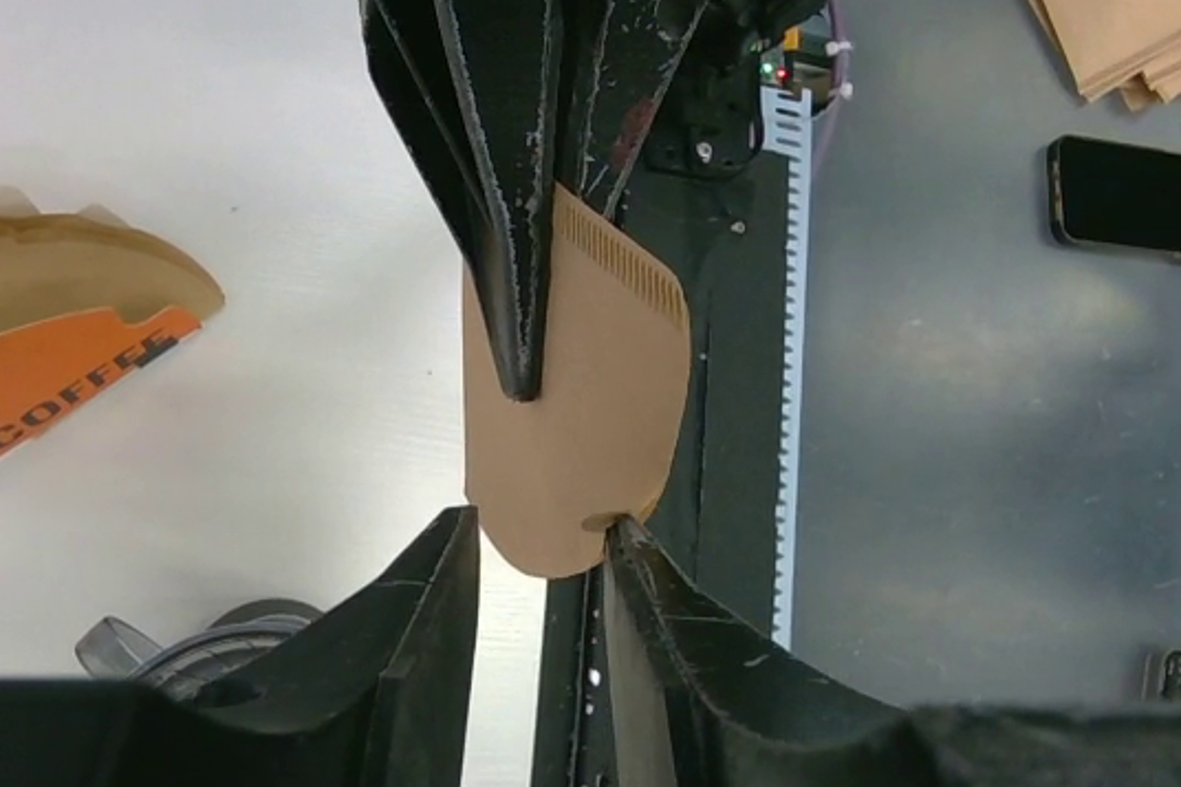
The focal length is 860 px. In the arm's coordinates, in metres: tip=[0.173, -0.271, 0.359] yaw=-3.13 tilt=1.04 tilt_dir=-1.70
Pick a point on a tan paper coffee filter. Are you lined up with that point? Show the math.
Tan paper coffee filter: pixel (571, 459)
Going straight down, the gripper lands at: (493, 543)
Error right in the image ~ 0.009 m
Error up in the image ~ 0.015 m
Image right, in the arm's axes = (cos(yaw), sin(yaw)) = (cos(-3.13), sin(-3.13)) = (-1.000, -0.012)
Image up, in the arm's axes = (-sin(yaw), cos(yaw)) = (0.012, -1.000)
Move = error right * image right + error up * image up = 0.009 * (-1.000, -0.012) + 0.015 * (0.012, -1.000) = (-0.009, -0.015) m
Goal = tip + move = (0.173, -0.271) + (-0.009, -0.015) = (0.164, -0.286) m
Length of the move = sqrt((-0.009)**2 + (-0.015)**2) = 0.017 m
Lined up (within 0.02 m)? 0.017 < 0.02, so yes
